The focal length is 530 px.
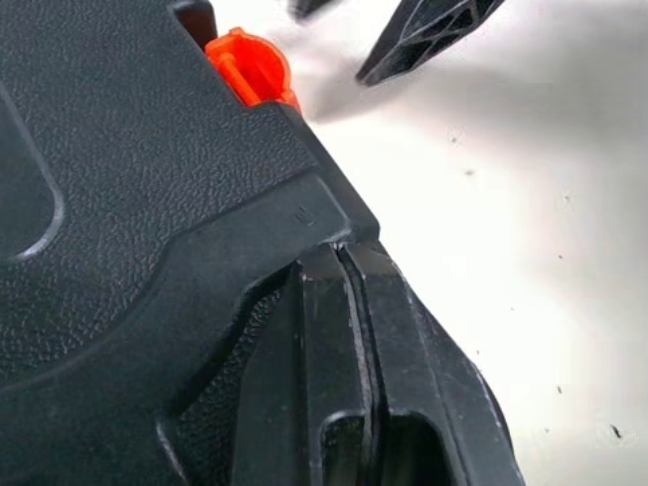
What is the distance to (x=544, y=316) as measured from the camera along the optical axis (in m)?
0.16

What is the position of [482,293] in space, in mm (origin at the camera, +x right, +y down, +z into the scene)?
(47, 15, 161)

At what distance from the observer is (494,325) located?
157mm

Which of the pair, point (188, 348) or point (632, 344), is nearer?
point (188, 348)

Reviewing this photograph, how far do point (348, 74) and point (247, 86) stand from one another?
7.6cm

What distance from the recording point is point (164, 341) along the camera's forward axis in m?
0.08

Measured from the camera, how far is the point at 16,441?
0.07 m

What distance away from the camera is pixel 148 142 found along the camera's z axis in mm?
103

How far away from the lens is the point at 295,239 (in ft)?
0.32

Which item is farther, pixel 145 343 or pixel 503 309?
pixel 503 309

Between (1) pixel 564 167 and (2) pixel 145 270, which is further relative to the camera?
(1) pixel 564 167

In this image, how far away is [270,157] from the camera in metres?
0.11

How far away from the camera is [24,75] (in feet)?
0.35

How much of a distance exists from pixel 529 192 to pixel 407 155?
4.3cm

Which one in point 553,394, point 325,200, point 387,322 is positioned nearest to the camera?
point 387,322

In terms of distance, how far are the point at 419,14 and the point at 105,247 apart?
116 millimetres

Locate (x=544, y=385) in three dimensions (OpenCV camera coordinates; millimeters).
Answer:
(61, 40, 150)

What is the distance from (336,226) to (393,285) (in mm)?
20

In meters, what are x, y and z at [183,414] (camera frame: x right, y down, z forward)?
(-0.021, 0.026, 0.079)

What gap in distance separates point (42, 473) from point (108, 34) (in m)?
0.09

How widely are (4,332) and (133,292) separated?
2.1cm

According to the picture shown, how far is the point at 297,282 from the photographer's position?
86mm

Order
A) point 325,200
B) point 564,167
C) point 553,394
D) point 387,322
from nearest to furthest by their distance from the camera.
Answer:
point 387,322 < point 325,200 < point 553,394 < point 564,167
